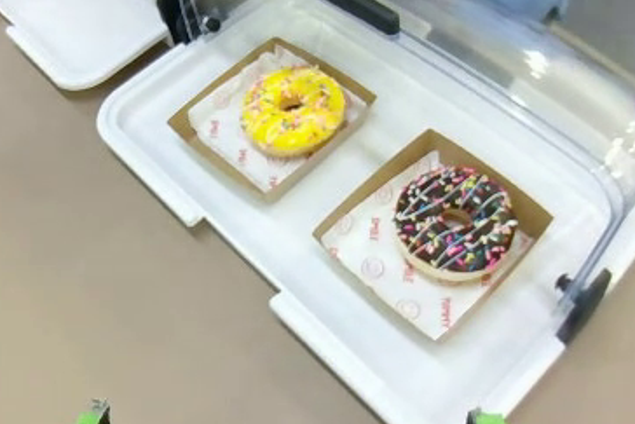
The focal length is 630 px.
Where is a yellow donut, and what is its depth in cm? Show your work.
Pixel: (293, 109)
Opposite edges: (243, 112), (344, 112)
Span in pixels = 344 - 243 = 101 px
Physical span ≈ 9.0 cm
Depth = focal length × physical span / span in pixels = 630 × 9.0 / 101 = 56.1 cm
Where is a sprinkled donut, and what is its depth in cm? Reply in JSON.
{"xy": [456, 222], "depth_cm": 45.6}
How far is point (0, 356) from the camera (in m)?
0.51
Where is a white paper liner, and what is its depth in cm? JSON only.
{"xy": [363, 243], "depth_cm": 49.8}
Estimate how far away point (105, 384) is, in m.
0.48
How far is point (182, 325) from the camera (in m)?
0.50
